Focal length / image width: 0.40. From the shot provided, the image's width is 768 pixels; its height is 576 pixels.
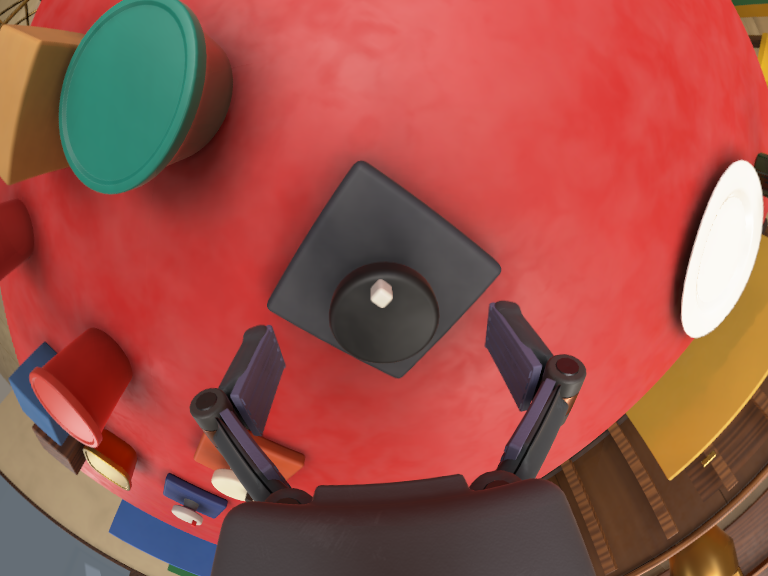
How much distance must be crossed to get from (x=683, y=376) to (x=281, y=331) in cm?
56.7

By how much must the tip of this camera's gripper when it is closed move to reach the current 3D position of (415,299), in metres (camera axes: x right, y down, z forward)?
(0.016, -0.016, 0.008)

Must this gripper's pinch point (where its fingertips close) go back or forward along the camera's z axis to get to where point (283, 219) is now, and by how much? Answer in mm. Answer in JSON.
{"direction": "forward", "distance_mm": 41}

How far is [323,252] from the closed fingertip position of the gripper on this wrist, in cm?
6.2

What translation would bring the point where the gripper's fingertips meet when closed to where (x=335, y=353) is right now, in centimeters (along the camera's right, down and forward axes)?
(-3.6, 2.8, 8.8)

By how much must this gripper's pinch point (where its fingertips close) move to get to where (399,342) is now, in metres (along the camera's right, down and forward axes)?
(0.009, 0.006, 0.019)

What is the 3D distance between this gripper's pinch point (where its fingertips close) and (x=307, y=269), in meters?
0.066

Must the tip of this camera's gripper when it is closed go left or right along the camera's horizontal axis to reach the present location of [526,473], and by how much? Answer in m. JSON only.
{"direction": "right", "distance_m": 0.039}

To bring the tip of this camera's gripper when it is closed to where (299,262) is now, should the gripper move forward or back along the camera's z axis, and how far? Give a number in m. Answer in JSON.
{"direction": "forward", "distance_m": 0.035}

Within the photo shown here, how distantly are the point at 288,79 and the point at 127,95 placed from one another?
0.290ft

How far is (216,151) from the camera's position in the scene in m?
0.152

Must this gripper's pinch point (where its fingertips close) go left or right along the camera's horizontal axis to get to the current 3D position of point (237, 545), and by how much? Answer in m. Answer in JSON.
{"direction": "left", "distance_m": 0.026}

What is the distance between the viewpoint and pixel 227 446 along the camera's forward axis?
3.05 inches

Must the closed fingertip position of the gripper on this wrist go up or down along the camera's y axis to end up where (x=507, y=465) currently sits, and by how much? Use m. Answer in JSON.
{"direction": "down", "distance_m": 0.026}

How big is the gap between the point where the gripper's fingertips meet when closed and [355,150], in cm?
10.3

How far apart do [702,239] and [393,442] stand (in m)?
0.372

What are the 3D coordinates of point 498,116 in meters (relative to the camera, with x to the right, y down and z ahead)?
(0.067, -0.101, 0.150)

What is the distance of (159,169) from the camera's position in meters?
0.105

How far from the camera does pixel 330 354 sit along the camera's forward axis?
0.223 metres

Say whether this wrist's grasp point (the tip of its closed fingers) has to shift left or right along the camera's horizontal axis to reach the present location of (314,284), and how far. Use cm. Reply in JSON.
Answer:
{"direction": "left", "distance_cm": 4.0}
